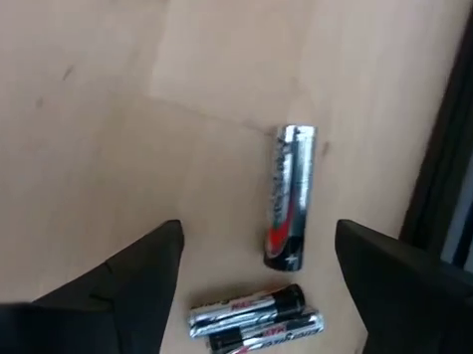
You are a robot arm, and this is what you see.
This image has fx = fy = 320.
Sanity check: how long is the silvery battery near [293, 171] really (millimetres)? 46
Planning a pinch grasp on the silvery battery near [293, 171]: how wide is it (millimetres)? 12
Find the depth of the silvery battery near [293, 171]. (in millimetres) 100
